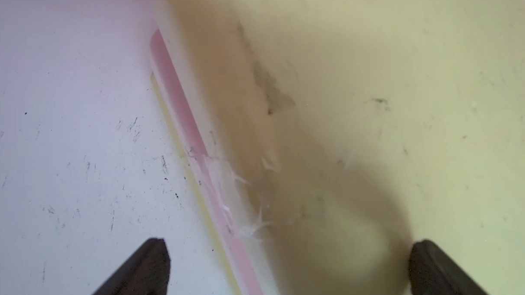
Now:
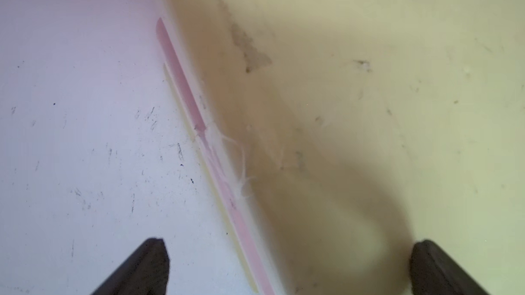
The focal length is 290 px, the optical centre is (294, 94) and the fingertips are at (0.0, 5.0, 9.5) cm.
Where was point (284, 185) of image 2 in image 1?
[305, 234]
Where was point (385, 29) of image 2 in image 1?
[400, 61]
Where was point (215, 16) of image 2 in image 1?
[236, 53]
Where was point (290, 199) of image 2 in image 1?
[310, 246]
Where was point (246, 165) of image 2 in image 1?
[263, 210]
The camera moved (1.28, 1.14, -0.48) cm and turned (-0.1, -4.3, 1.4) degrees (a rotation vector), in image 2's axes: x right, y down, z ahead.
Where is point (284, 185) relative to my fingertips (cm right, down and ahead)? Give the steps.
In image 1: (305, 234)
Lens distortion: small
With the camera's turn undone = (305, 234) rotated by (0.1, 4.3, -1.4) degrees = (330, 234)
Disparity in y = 234 − 185 = 49 px
Pixels from centre = 234 − 94 = 140 px
Depth = (focal length × move down − pixels from centre × move ahead) ÷ disparity = (290 × 1.14 − 140 × (-0.48)) ÷ 49 = (330.6 − (-67.2)) ÷ 49 = 397.8 ÷ 49 = 8.1 cm
Right of the camera = (x − centre x) × depth ÷ focal length = (284 − 294) × 8.1 ÷ 290 = -0.3 cm
Down from the camera = (y − centre y) × depth ÷ focal length = (185 − 94) × 8.1 ÷ 290 = 2.5 cm
Offset = (right, down, depth) − fingertips = (-0.3, 2.5, 8.1) − (0.0, 5.0, 9.5) = (-0.3, -2.5, -1.4) cm
If I closed now, would that point be between the fingertips? no
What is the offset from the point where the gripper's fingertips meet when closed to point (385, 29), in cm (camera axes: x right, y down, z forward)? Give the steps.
In image 1: (400, 61)
Lens distortion: small
With the camera's turn undone = (400, 61) rotated by (0.1, 4.3, -1.4) degrees = (425, 57)
Disparity in x = 425 − 385 = 40 px
Pixels from centre = 425 − 294 = 131 px
Depth = (focal length × move right − pixels from centre × move ahead) ÷ disparity = (290 × 1.28 − 131 × (-0.48)) ÷ 40 = (371.2 − (-62.88)) ÷ 40 = 434.08 ÷ 40 = 10.9 cm
Right of the camera ≈ 3.4 cm
Down from the camera ≈ -2.2 cm
Offset = (right, down, depth) − fingertips = (3.4, -2.2, 10.9) − (0.0, 5.0, 9.5) = (3.4, -7.2, 1.4) cm
If I closed now, would that point be between the fingertips? no
